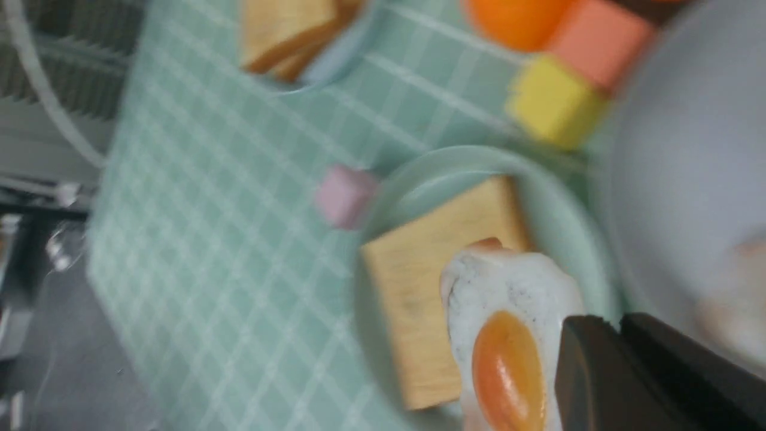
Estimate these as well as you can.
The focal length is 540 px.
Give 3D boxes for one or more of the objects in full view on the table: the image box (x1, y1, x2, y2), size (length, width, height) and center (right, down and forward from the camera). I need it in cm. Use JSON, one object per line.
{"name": "yellow block", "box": [506, 54, 607, 151], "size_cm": [3.9, 3.6, 3.7], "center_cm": [9.7, -5.9, 29.7]}
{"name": "pink block", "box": [315, 165, 378, 230], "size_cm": [3.9, 3.2, 3.6], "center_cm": [-2.0, -1.3, 39.9]}

